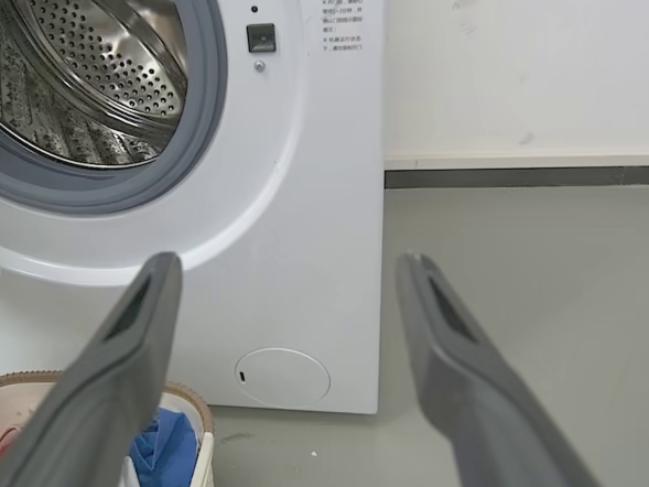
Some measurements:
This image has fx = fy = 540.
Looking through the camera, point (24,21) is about 0.80 meters away.
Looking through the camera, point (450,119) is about 1.08 meters away.
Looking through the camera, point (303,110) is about 0.45 meters away.
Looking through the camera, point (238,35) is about 0.44 meters away.
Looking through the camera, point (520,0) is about 0.95 meters away.
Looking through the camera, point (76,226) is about 0.56 meters away.
